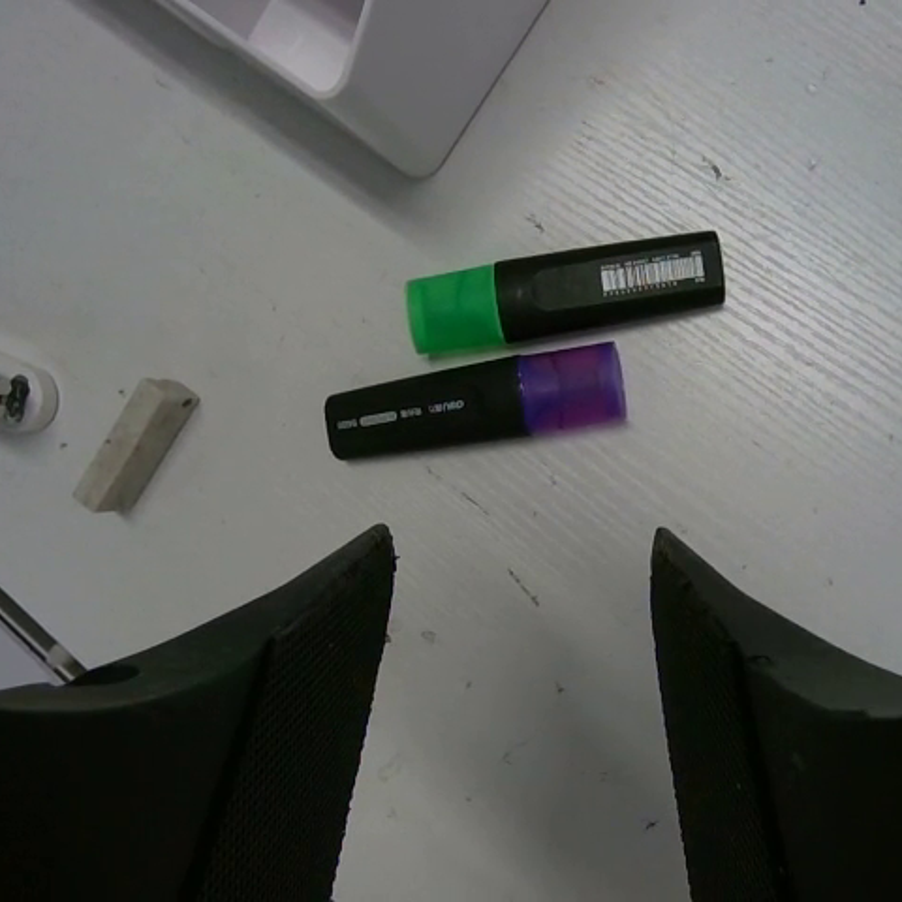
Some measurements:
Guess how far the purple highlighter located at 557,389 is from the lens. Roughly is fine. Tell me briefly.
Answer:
I'd say 24 centimetres.
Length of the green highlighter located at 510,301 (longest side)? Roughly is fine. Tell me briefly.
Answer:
10 centimetres.
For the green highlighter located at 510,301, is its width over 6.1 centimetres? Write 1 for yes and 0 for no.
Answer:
0
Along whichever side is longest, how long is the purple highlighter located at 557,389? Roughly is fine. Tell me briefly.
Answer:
10 centimetres or so.
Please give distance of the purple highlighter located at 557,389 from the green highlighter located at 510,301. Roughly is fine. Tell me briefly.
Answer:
Somewhere around 3 centimetres.
